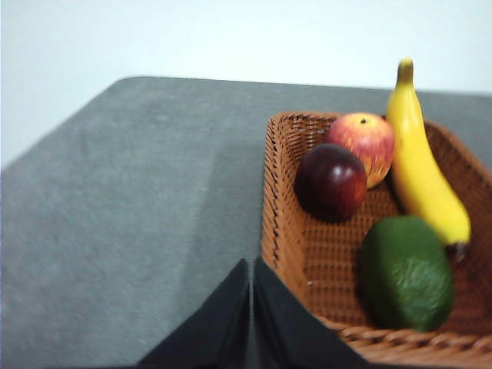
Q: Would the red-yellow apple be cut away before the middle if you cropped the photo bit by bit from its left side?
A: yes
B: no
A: B
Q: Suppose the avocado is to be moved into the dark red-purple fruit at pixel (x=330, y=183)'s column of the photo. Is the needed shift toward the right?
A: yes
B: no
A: B
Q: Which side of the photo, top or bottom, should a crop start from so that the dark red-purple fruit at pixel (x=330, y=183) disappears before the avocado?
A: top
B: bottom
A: A
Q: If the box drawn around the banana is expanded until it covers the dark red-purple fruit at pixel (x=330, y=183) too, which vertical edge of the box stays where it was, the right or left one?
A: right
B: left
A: A
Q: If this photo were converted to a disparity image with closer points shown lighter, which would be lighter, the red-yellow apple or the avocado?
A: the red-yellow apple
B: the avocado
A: B
